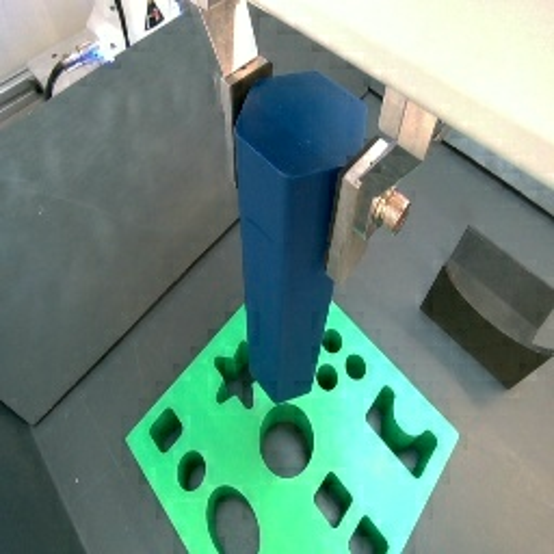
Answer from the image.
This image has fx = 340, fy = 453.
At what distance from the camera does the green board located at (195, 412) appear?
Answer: 33.8 cm
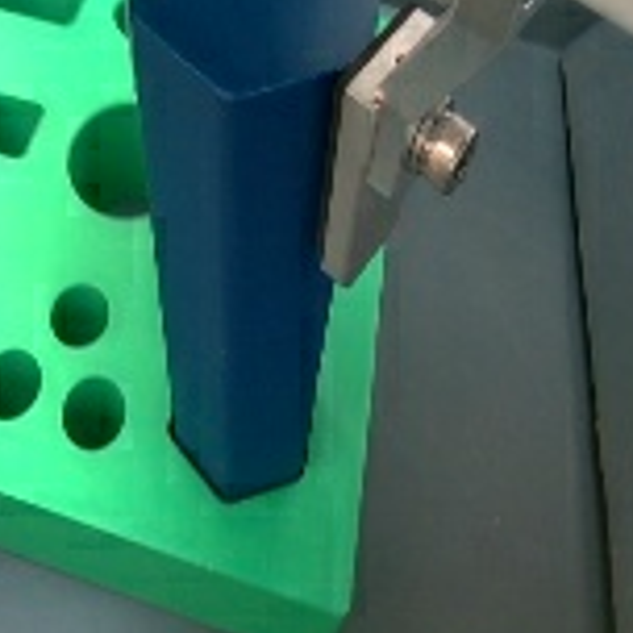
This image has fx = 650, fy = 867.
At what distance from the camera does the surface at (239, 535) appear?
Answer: 21.1 cm
